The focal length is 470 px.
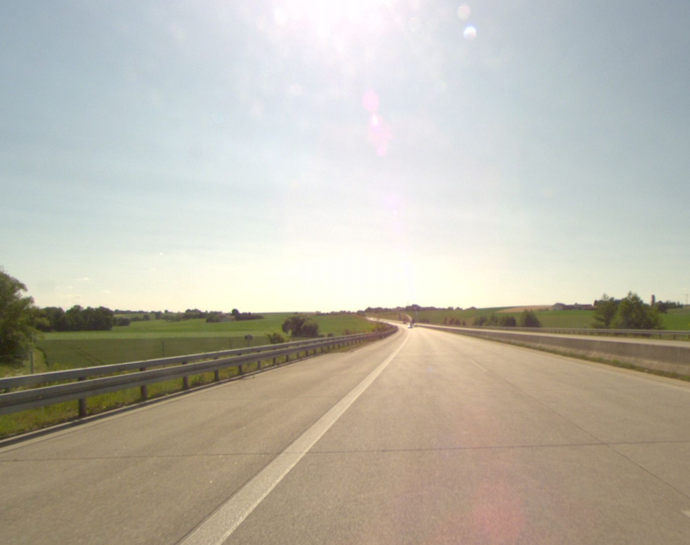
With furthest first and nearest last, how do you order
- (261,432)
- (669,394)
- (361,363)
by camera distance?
1. (361,363)
2. (669,394)
3. (261,432)

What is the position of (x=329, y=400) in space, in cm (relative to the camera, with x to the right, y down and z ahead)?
(-29, 296, 1084)

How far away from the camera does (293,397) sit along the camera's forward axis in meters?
11.5

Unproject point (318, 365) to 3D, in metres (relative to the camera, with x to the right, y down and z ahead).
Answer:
(-1.07, 4.23, 21.45)

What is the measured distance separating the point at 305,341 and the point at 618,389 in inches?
740

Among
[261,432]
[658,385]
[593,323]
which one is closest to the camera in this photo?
[261,432]

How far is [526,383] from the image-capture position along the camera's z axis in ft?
38.8

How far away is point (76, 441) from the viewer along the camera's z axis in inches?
320

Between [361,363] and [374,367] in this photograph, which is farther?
[361,363]

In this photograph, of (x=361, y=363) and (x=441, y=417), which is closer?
(x=441, y=417)

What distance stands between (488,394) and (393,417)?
9.99 ft

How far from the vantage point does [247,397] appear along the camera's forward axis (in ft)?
39.8

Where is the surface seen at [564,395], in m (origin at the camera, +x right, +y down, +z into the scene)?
(4.90, 2.71, 9.67)

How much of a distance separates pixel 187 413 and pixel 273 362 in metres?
12.7

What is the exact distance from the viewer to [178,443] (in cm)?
742

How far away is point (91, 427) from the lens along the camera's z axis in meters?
9.51

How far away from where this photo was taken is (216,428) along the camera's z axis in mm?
8452

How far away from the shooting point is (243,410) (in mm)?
10257

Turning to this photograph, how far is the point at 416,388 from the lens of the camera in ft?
40.0

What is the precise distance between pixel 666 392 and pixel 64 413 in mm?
12813

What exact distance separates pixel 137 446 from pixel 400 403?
4878 millimetres

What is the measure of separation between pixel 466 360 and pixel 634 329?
2987 cm

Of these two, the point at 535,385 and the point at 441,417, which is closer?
the point at 441,417
